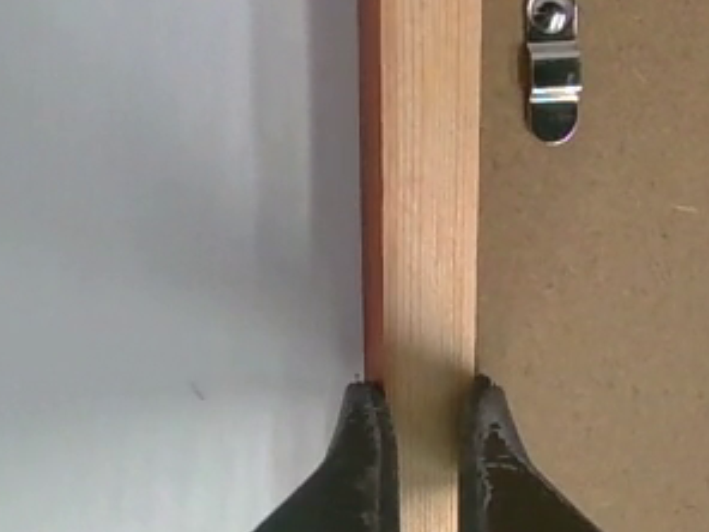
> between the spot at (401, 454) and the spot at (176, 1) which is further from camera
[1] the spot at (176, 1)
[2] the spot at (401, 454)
[1] the spot at (176, 1)
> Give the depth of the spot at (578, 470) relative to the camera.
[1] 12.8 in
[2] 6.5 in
[2] 6.5 in
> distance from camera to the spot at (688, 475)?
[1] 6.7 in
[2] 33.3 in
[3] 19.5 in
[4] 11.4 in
[1] 6.7 in
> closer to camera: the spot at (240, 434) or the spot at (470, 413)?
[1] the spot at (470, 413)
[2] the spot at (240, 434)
[1] the spot at (470, 413)
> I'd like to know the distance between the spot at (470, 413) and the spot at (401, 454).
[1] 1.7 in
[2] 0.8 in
[2] 0.8 in
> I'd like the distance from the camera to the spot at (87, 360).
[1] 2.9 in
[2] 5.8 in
[2] 5.8 in
